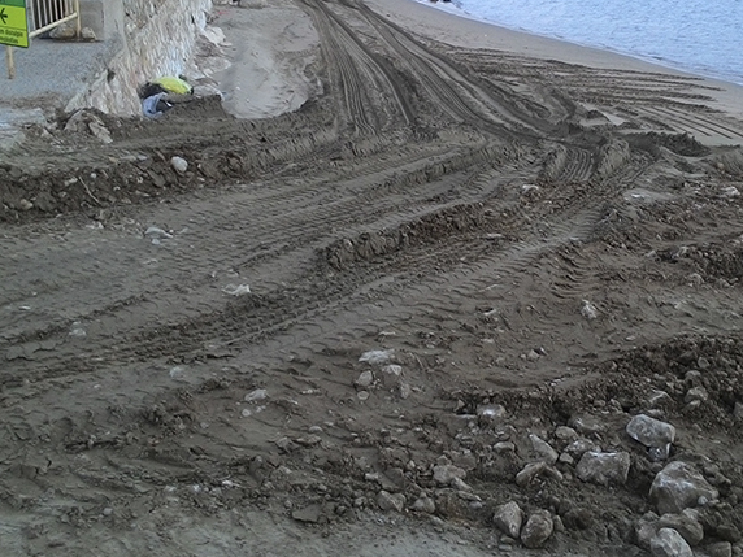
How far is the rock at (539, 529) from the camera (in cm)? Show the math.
Edge pixels: (537, 510), (537, 548)
Physical size ≈ 17.1 cm
Apparent size = 548 − 510 = 38 px
Focal length ≈ 900 px
Depth = focal length × physical size ÷ apparent size = 900 × 17.1 ÷ 38 = 405.0 cm
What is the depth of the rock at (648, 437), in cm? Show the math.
Edge pixels: (625, 425), (673, 445)
Physical size ≈ 27.7 cm
Apparent size = √((673 − 625)² + (445 − 425)²) = 52 px
Depth = focal length × physical size ÷ apparent size = 900 × 27.7 ÷ 52 = 479.4 cm
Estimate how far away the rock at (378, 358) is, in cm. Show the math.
Edge pixels: (358, 359), (394, 356)
Physical size ≈ 23.3 cm
Apparent size = √((394 − 358)² + (359 − 356)²) = 36 px
Depth = focal length × physical size ÷ apparent size = 900 × 23.3 ÷ 36 = 582.5 cm
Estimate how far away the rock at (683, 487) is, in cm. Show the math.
Edge pixels: (648, 494), (718, 494)
Physical size ≈ 33.4 cm
Apparent size = 718 − 648 = 70 px
Depth = focal length × physical size ÷ apparent size = 900 × 33.4 ÷ 70 = 429.4 cm
